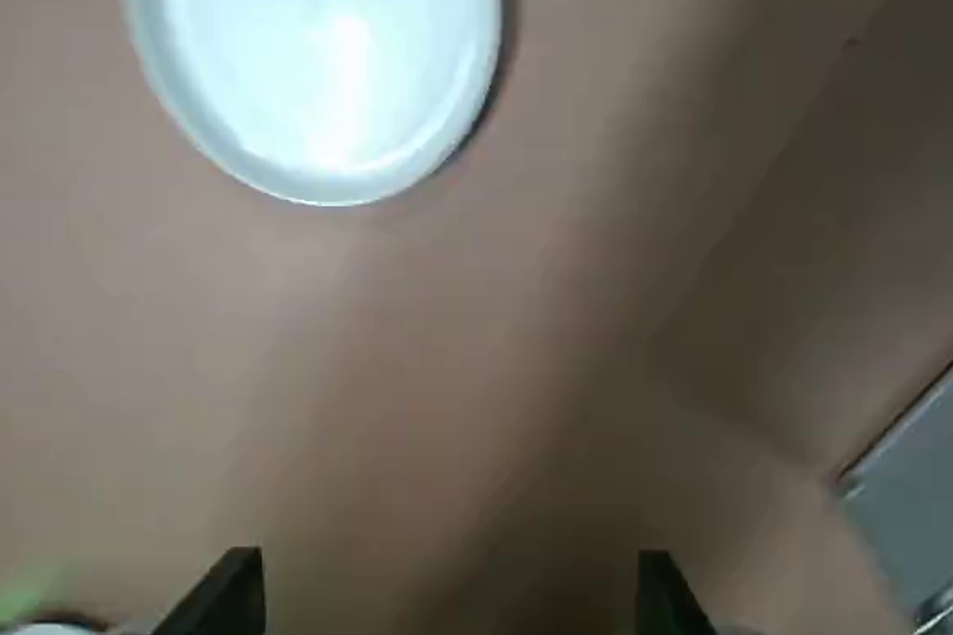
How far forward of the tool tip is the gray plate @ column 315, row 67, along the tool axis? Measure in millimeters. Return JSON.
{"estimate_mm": 193}
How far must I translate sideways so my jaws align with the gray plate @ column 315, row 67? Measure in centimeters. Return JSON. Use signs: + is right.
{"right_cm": -8.4}
